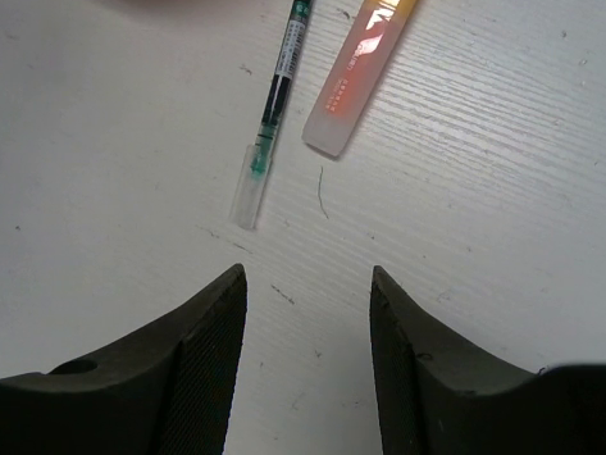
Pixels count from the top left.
sensor-to-peach-orange highlighter at (373, 41) distance - 24.9 cm.
depth reading for the green-tipped pen at (277, 99) - 26.9 cm.
the point at (142, 294) observed depth - 30.1 cm.
depth of the point at (263, 380) - 28.2 cm.
